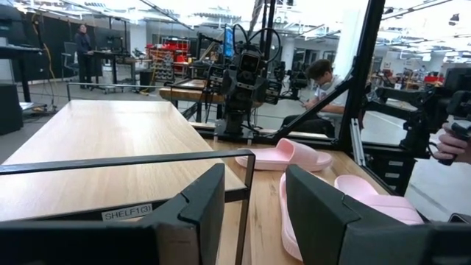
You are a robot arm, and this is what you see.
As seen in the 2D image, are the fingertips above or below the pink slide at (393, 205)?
above
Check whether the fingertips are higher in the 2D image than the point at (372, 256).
yes
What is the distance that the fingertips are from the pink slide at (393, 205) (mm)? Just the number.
361
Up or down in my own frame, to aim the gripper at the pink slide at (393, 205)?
down
